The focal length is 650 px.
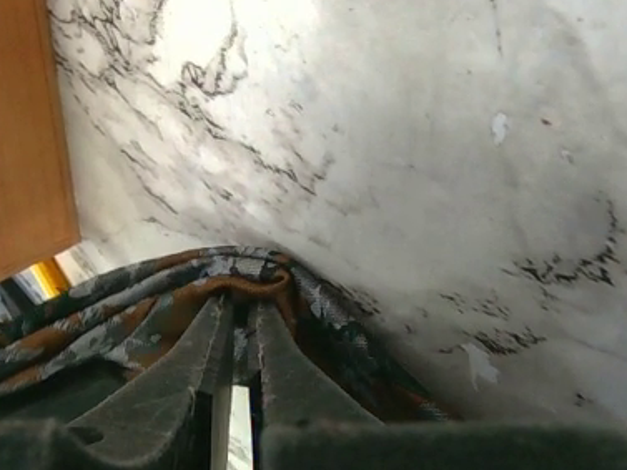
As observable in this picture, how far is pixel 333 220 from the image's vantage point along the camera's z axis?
12.8 centimetres

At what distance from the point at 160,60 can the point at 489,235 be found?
0.091 meters

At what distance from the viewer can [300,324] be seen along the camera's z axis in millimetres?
141

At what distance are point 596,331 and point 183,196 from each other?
0.112m

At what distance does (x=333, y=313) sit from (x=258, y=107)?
1.76 inches

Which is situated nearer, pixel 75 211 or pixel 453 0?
pixel 453 0

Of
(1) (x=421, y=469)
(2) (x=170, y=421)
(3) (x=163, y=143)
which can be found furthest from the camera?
(3) (x=163, y=143)

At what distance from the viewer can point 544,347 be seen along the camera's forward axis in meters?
0.102

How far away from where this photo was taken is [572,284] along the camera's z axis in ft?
0.304

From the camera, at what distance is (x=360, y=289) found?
0.132 m

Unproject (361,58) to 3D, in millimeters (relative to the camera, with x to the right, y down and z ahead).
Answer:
(8, -28, 104)

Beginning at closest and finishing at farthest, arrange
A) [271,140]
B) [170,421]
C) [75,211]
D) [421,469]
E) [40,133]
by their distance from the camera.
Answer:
[421,469] < [170,421] < [271,140] < [40,133] < [75,211]

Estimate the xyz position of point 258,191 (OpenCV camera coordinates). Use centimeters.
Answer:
(-1.2, -1.0, 14.4)

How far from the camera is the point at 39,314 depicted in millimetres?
137

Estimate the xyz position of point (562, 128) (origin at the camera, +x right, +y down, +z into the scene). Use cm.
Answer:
(3.1, -1.3, 8.4)

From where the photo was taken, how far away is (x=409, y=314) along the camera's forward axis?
0.123m

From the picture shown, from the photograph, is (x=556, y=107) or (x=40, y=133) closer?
(x=556, y=107)

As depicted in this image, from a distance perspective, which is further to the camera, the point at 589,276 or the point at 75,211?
the point at 75,211

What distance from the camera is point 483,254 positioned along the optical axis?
0.103 meters

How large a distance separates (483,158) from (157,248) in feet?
0.434

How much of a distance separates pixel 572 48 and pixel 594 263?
1.12 inches

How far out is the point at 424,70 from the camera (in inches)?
3.78

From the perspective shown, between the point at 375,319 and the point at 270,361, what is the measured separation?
1.35 inches
